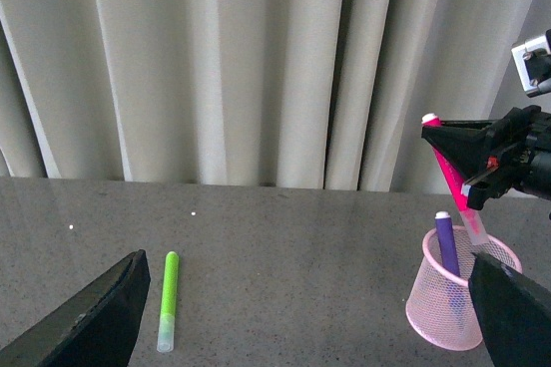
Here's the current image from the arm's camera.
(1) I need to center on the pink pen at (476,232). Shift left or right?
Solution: right
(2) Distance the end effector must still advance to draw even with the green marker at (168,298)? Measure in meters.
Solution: about 0.236 m
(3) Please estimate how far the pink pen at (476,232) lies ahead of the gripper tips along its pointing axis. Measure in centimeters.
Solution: about 23.6 cm
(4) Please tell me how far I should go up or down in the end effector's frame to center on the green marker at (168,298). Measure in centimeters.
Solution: 25.5 cm down
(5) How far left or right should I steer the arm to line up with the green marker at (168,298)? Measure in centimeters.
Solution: 11.9 cm left
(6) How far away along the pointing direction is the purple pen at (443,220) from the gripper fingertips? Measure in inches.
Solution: about 9.7 in
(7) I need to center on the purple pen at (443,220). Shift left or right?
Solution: right
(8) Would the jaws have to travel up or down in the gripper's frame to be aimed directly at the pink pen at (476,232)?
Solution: down
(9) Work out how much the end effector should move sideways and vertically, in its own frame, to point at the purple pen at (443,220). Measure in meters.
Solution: 0.165 m right, 0.159 m down
